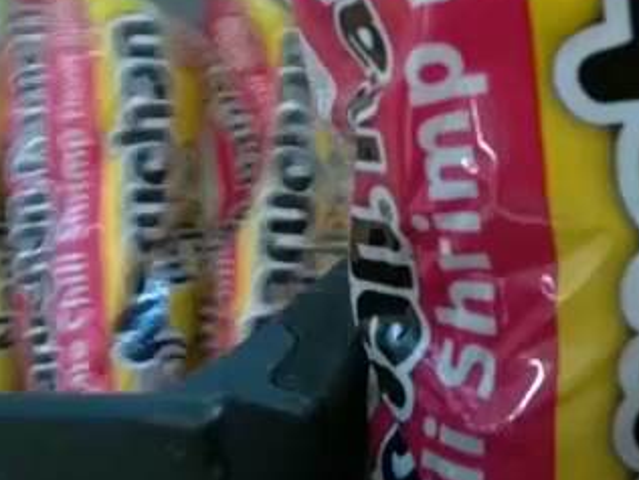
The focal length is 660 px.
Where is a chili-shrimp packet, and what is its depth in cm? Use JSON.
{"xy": [104, 102], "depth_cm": 14.3}
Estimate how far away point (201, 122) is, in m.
0.15
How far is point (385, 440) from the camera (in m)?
0.07
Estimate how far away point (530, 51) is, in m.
0.06
